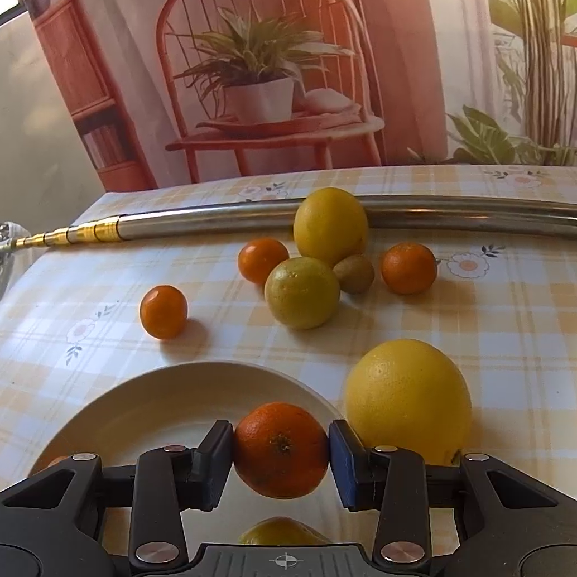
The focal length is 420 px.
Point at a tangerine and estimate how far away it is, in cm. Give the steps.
Pixel: (264, 253)
Edges: (243, 276), (277, 240)
Size in pixels = √((277 − 243)² + (276 − 240)²) = 50 px
True size ≈ 3.7 cm
Distance = focal length × true size / size in pixels = 420 × 3.7 / 50 = 31.1 cm
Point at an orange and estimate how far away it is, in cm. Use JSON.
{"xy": [279, 447], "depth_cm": 12.7}
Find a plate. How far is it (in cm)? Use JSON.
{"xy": [171, 404], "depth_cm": 23.5}
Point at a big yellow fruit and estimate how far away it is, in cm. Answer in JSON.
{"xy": [407, 397], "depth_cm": 16.3}
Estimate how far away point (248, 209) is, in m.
0.36
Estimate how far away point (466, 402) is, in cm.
16.2
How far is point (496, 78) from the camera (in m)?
0.50
